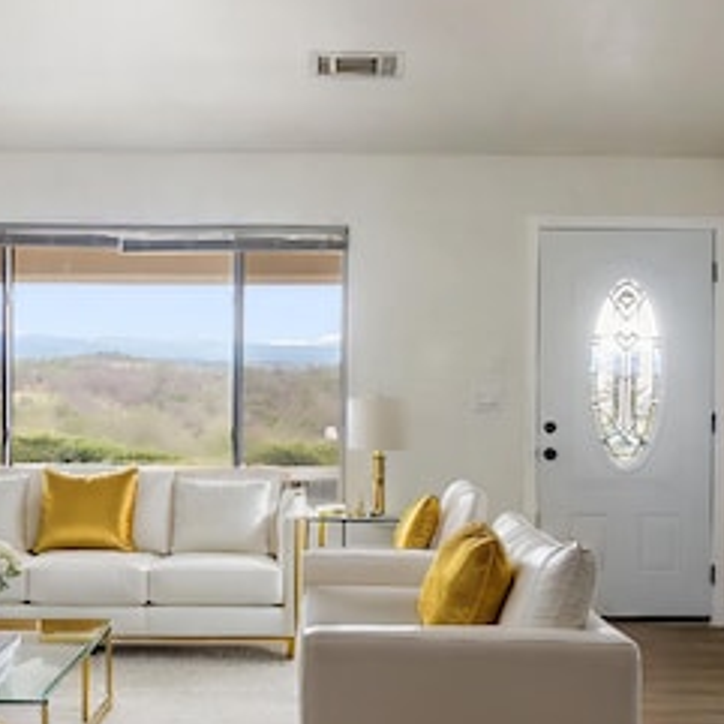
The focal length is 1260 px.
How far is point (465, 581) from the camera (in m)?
3.33
